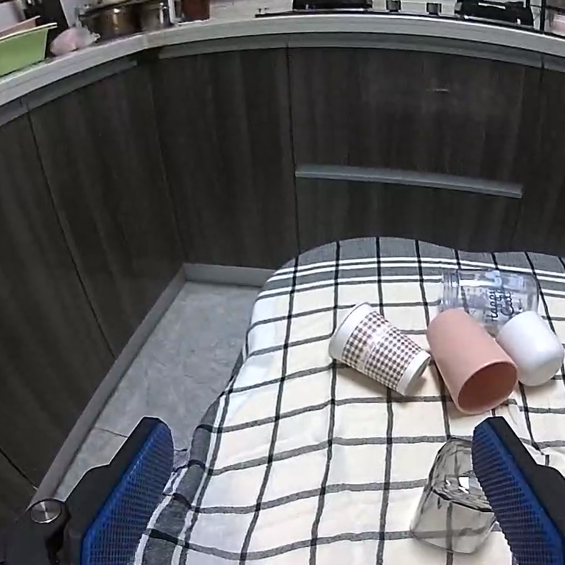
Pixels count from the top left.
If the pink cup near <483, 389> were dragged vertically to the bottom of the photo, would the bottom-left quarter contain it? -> no
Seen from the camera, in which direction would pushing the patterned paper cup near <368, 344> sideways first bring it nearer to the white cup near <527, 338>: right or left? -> right
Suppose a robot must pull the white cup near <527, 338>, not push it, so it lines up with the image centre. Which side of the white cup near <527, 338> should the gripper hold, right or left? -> left
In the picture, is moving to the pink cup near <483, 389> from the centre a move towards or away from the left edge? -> away from
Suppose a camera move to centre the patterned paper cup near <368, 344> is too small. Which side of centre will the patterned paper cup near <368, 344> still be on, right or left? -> right
